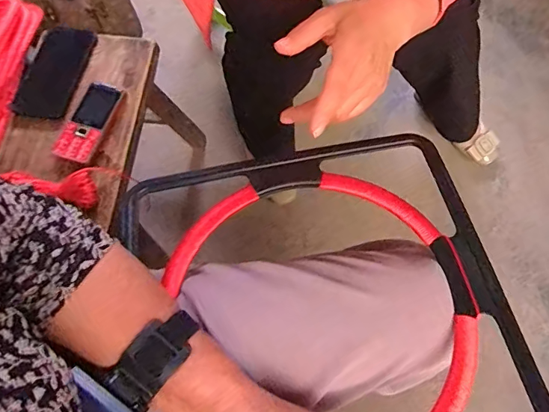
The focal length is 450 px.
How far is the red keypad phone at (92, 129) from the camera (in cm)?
65.1
